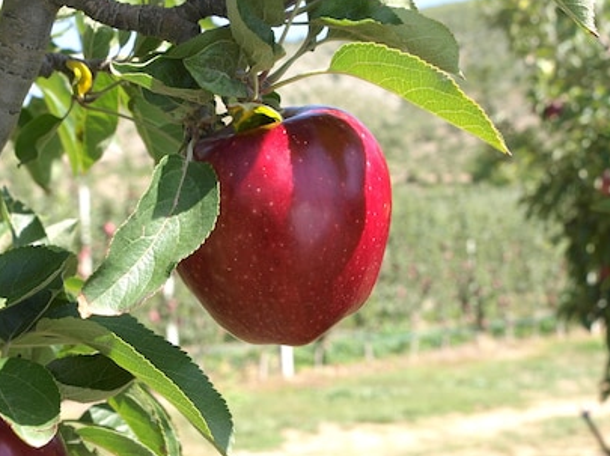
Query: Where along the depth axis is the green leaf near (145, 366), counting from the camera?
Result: 53.0 centimeters
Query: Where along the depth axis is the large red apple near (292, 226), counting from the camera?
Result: 56.0 centimeters
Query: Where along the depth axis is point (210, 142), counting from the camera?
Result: 56.4 centimeters
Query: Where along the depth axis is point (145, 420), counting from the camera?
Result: 58.8 centimeters
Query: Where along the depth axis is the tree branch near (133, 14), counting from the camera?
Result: 55.2 centimeters
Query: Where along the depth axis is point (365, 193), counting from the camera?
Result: 56.9 centimeters
